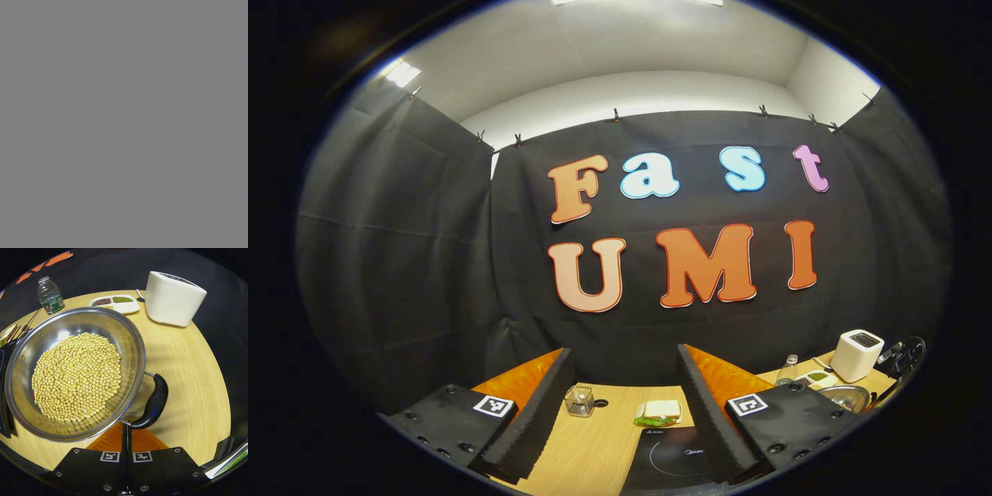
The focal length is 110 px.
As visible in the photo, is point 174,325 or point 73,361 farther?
point 174,325

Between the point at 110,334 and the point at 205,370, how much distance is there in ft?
0.747

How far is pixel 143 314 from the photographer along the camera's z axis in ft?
0.956

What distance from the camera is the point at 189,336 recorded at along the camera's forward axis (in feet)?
0.821

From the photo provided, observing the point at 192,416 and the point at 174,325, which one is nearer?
the point at 192,416

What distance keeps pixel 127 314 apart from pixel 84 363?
22.6 cm

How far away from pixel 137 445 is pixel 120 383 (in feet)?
0.364

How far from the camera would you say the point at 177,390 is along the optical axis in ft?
0.608

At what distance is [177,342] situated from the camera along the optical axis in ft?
0.787

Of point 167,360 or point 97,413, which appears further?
point 167,360

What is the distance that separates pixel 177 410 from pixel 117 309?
338 millimetres

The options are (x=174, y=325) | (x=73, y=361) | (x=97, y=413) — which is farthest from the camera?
(x=174, y=325)

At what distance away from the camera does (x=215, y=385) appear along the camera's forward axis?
0.184 meters

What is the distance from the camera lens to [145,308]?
1.017 feet

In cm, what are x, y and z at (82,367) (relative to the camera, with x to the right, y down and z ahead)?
(-7.5, -1.0, 18.9)

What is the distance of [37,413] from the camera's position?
14.2 centimetres

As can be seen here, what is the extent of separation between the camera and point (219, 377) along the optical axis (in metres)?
0.193

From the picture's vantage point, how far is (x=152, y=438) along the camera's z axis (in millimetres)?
89

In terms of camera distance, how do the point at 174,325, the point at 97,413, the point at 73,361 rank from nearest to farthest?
1. the point at 97,413
2. the point at 73,361
3. the point at 174,325

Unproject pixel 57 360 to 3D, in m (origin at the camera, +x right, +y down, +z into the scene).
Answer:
(-0.135, -0.028, 0.193)

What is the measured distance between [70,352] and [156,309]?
226mm

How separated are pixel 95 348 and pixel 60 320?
0.120 meters

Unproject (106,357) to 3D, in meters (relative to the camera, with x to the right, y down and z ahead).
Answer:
(-0.031, -0.029, 0.196)
